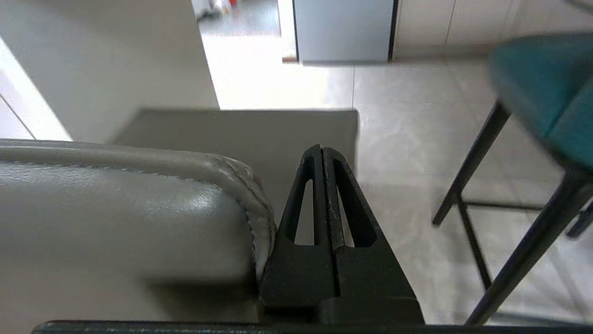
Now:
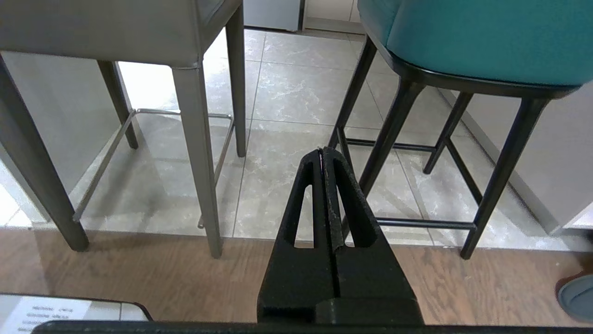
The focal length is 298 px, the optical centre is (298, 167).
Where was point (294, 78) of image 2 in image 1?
[390, 117]
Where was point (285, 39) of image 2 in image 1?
[374, 72]
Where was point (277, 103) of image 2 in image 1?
[374, 149]
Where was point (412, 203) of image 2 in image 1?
[555, 281]
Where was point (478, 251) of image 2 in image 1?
out of view
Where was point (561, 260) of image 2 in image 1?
out of view
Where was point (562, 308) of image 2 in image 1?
out of view
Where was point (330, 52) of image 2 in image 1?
[425, 82]
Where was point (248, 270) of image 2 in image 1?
out of view
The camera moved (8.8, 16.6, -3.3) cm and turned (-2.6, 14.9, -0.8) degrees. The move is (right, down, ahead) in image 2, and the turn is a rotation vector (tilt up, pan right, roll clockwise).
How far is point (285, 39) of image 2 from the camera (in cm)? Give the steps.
Same point in image 1: (374, 72)
Lens distortion: small
Without the rotation = (374, 72) rotated by (2.6, -14.9, 0.8) degrees = (297, 61)
Disparity in y = 61 - 39 = 22 px
Pixels from centre = 61 - 167 = -106 px
Depth = (focal length * move down - pixels from centre * move ahead) / disparity = (298 * 16.6 - (-106) * (-3.3)) / 22 = (4946.8 - 349.8) / 22 = 4597 / 22 = 209.0 cm
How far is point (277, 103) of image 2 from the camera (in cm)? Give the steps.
Same point in image 1: (374, 149)
Lens distortion: small
Without the rotation = (374, 149) rotated by (2.6, -14.9, 0.8) degrees = (295, 137)
Disparity in y = 137 - 103 = 34 px
Pixels from centre = 137 - 167 = -30 px
Depth = (focal length * move down - pixels from centre * move ahead) / disparity = (298 * 16.6 - (-30) * (-3.3)) / 34 = (4946.8 - 99) / 34 = 4847.8 / 34 = 142.6 cm
